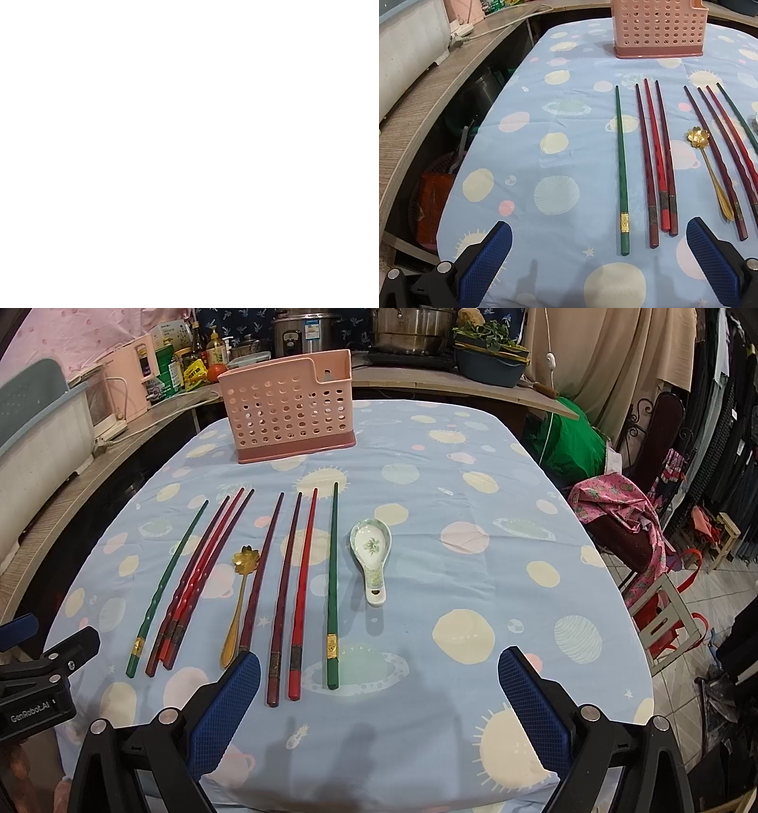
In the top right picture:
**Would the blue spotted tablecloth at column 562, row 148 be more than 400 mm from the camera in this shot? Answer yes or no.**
No.

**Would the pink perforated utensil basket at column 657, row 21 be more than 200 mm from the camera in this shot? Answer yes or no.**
Yes.

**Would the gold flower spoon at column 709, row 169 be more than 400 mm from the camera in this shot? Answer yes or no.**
No.

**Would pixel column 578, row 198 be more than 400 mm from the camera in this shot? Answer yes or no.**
No.

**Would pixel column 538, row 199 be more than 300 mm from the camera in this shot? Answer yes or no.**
No.

